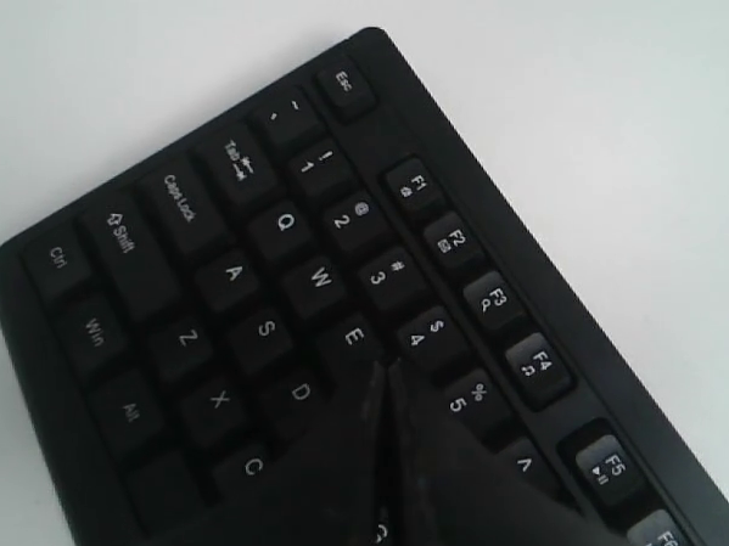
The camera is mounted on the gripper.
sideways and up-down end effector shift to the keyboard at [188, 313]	Left by 5 cm; up by 1 cm.
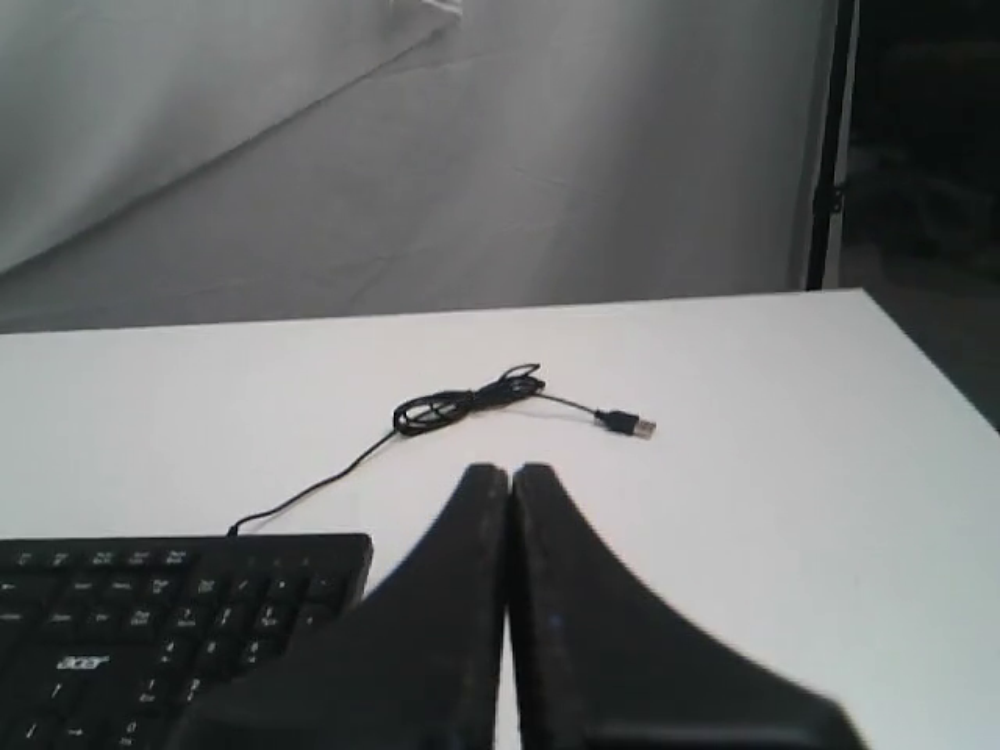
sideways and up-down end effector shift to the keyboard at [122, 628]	Left by 17 cm; down by 17 cm.
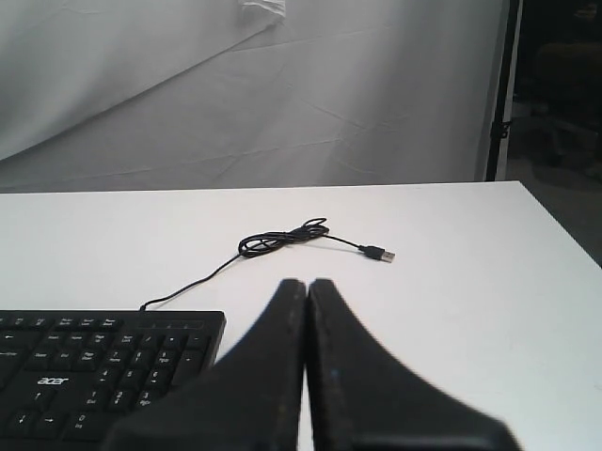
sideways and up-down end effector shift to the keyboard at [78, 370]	Left by 17 cm; down by 17 cm.
